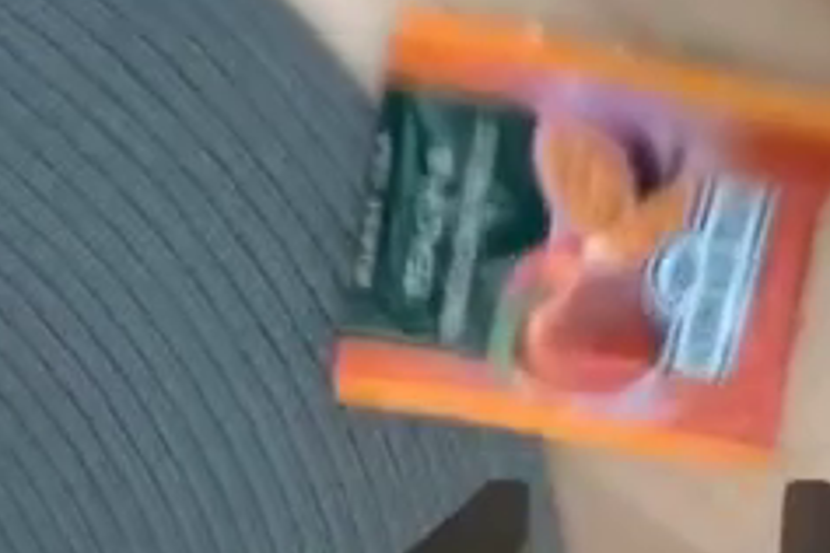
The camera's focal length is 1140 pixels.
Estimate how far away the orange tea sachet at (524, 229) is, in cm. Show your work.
True size ~ 7.2 cm
Opposite edges: (370, 202), (805, 279)
Size in pixels = sqrt((805 - 370)**2 + (279 - 202)**2) = 442 px
Distance from the camera = focal length * true size / size in pixels = 1140 * 7.2 / 442 = 18.6 cm
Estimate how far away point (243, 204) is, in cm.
18.9
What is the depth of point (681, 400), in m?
0.193
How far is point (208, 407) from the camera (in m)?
0.201
